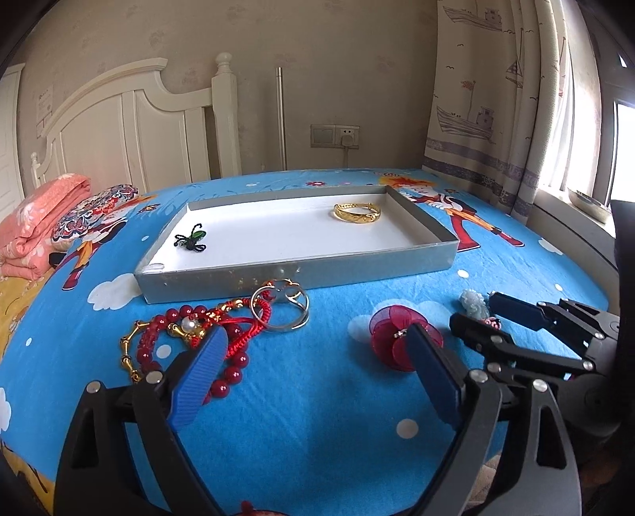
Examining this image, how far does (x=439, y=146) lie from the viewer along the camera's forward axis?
1.915 ft

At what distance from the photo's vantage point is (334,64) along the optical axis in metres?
0.661

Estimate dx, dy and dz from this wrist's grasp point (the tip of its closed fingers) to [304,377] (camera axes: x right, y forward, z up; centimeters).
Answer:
(-0.7, 0.4, -3.4)

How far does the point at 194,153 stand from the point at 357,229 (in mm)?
797

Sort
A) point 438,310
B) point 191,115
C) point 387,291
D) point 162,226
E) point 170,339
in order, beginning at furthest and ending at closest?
point 191,115 → point 162,226 → point 387,291 → point 438,310 → point 170,339

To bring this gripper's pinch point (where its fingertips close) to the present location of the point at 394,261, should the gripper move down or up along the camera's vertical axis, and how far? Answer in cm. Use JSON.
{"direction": "up", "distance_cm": 3.5}

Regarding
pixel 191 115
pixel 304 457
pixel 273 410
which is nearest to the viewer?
pixel 304 457

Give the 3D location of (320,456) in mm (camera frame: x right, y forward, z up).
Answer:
(2, 93, -96)

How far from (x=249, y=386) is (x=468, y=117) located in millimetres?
730

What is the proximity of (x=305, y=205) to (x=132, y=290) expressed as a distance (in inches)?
9.60

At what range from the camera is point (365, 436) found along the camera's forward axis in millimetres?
102

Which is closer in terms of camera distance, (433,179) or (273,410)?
(273,410)

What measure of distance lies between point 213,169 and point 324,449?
0.943 metres

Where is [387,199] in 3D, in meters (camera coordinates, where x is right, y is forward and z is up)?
(0.104, 0.341, 0.092)

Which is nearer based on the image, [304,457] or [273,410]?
[304,457]

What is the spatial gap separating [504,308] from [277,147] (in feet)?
2.853

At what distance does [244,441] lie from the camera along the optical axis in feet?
0.321

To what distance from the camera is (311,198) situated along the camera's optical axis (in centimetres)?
33.3

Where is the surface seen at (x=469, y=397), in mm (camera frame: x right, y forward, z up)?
(51, 61, -45)

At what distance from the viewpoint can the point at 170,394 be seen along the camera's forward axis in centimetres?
6.1

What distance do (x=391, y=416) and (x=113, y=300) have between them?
0.851ft

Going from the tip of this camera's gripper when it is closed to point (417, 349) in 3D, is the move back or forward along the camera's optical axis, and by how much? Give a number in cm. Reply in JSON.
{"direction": "back", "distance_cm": 3.2}

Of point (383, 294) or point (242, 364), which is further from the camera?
point (383, 294)

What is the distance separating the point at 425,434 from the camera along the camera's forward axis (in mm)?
98

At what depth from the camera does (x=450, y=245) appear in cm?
20.1

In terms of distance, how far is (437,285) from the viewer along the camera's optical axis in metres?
0.204

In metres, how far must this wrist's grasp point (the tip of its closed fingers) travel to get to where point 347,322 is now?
0.047
